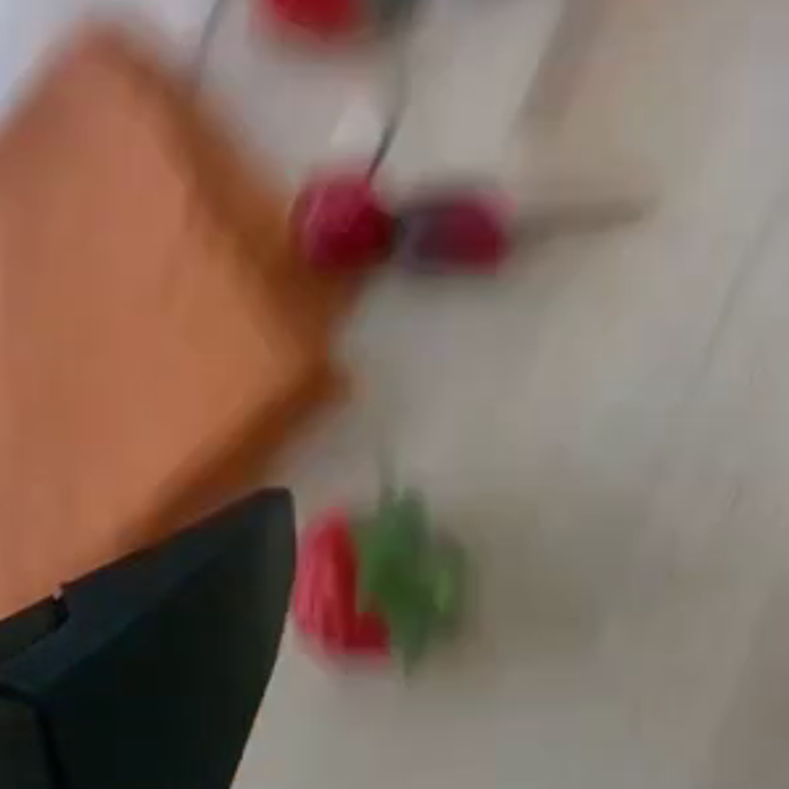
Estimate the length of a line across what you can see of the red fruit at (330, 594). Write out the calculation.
Real span ≈ 2.5 cm
Opposite edges: (309, 532), (351, 655)
Span in pixels = √((351 − 309)² + (655 − 532)²) = 130 px
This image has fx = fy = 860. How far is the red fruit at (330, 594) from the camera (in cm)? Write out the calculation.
Distance = focal length × real span ÷ span in pixels = 860 × 2.5 ÷ 130 = 16.5 cm
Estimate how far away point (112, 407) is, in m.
0.20
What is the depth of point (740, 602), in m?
0.17
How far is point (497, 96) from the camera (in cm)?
20.3
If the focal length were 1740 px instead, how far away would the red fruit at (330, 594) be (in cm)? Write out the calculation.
Distance = focal length × real span ÷ span in pixels = 1740 × 2.5 ÷ 130 = 33.5 cm
